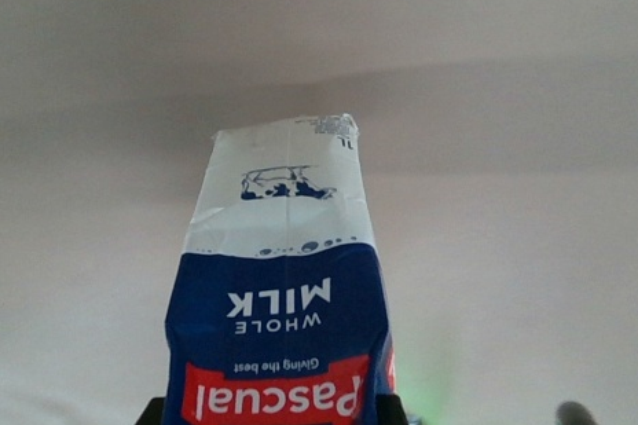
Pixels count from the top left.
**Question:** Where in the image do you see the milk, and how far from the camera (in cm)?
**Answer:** (278, 330), 15 cm

